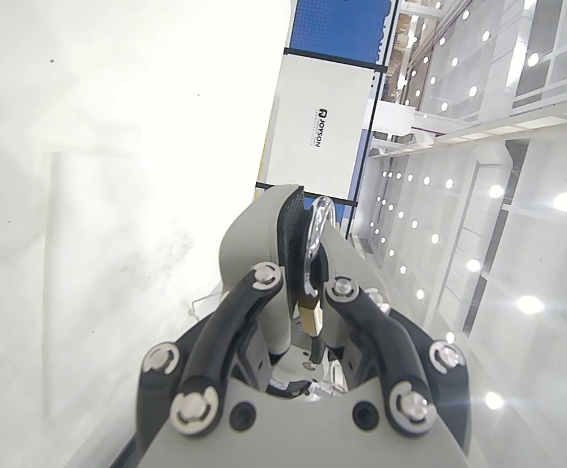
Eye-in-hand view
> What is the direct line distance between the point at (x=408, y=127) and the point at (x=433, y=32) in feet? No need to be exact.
12 ft
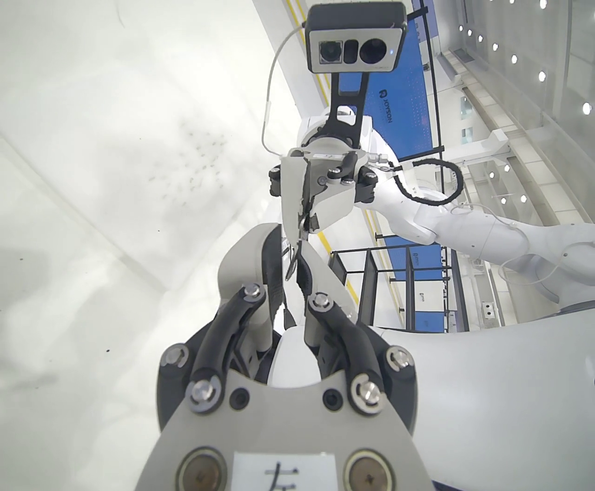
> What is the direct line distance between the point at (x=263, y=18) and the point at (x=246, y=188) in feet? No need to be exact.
7 ft
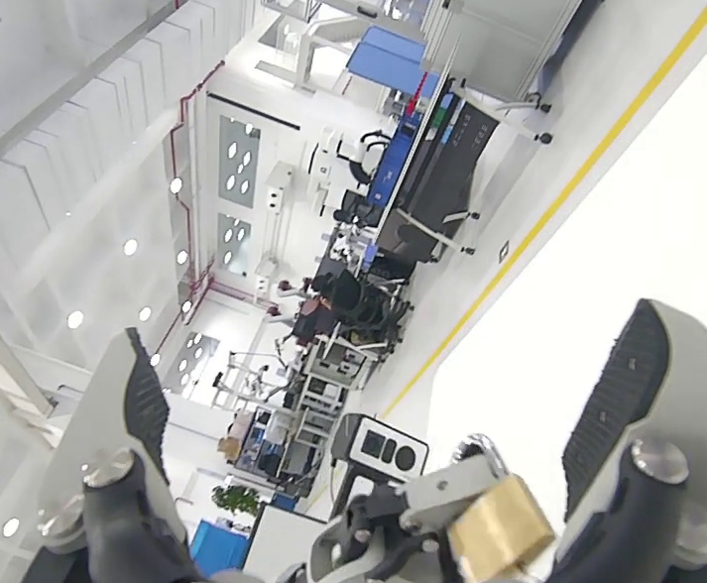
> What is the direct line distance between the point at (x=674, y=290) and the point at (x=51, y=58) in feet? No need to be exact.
19 ft
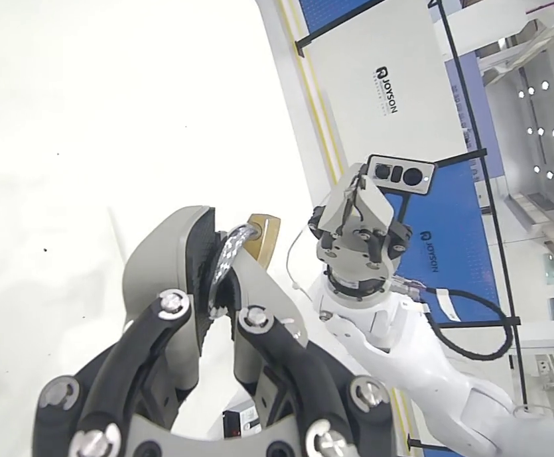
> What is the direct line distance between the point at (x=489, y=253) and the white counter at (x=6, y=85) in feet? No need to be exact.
11 ft
